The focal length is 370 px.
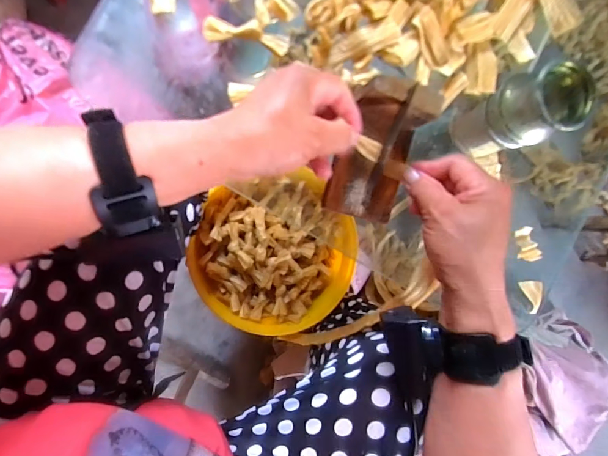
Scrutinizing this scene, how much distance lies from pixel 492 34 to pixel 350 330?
1.109 feet

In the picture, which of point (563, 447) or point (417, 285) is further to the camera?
point (563, 447)

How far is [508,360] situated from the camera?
0.271 metres

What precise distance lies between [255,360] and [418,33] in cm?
61.7

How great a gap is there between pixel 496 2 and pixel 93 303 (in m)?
0.438

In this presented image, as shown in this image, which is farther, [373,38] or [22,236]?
[373,38]

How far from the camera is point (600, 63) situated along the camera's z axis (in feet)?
3.023

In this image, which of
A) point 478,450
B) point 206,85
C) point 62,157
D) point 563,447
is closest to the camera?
point 62,157

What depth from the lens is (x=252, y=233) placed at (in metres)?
0.558

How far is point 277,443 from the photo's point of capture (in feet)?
1.186

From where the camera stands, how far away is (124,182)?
0.681 ft

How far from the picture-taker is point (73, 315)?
275mm

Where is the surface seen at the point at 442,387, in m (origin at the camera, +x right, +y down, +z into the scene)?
(0.108, 0.125, 0.298)

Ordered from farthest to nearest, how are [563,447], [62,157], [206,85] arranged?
[563,447] > [206,85] > [62,157]

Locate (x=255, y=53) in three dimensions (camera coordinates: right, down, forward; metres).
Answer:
(-0.042, -0.146, 0.306)

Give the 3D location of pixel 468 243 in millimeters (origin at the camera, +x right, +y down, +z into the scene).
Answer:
(117, 11, 275)

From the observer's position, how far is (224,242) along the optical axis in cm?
56.4

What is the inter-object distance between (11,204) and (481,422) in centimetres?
32.7

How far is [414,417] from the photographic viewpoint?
1.097 ft

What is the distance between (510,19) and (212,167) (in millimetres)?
317

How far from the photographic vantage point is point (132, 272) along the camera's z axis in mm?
287

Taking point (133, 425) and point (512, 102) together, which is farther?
point (512, 102)

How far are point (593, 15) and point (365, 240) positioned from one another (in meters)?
0.750
